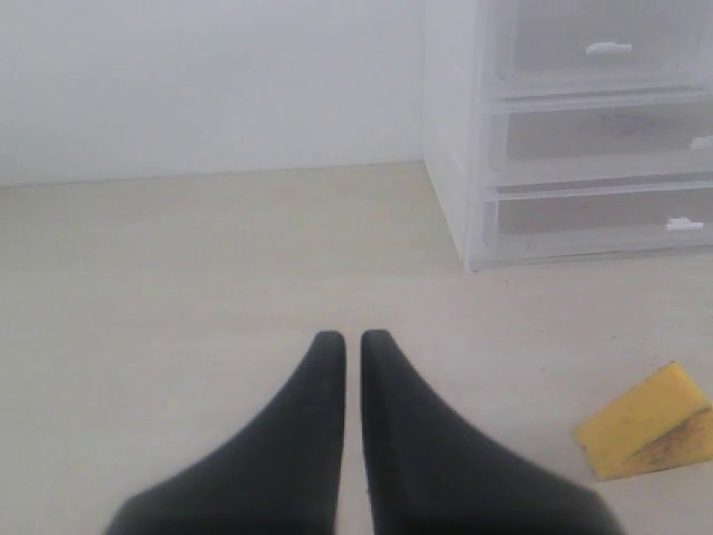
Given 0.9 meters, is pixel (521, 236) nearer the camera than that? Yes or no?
Yes

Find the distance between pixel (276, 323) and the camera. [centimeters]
43 centimeters, roughly.

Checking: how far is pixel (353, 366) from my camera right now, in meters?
0.11 meters from the camera.

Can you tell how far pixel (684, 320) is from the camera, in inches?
Pixel (684, 320) sits about 16 inches away.

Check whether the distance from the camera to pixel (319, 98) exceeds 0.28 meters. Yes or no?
Yes

